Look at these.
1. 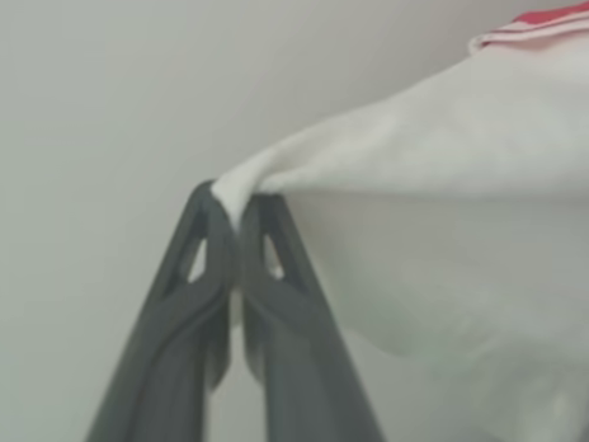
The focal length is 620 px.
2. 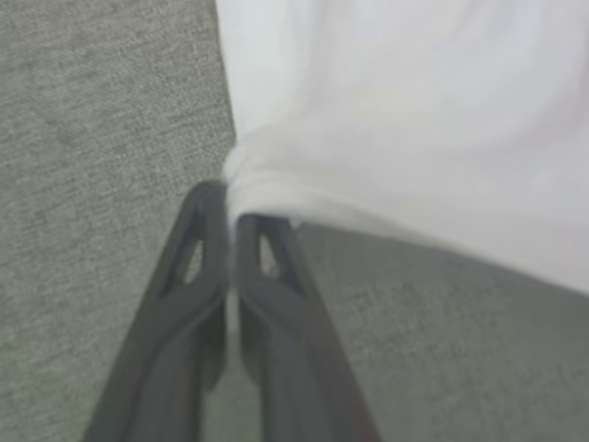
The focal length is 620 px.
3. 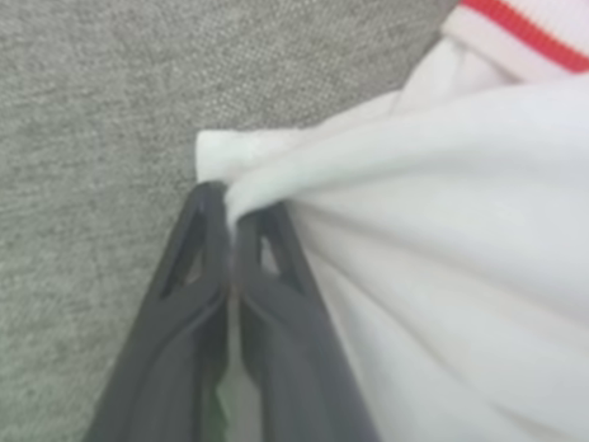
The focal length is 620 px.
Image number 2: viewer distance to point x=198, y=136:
139 mm
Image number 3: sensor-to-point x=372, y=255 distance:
92 mm
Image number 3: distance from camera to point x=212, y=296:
80 mm
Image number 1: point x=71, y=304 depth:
402 mm
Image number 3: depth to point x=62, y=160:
93 mm
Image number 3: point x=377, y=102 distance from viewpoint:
95 mm
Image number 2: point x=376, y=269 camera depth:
135 mm
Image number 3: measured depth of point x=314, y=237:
94 mm
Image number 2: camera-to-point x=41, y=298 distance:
133 mm
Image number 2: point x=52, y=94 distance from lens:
141 mm
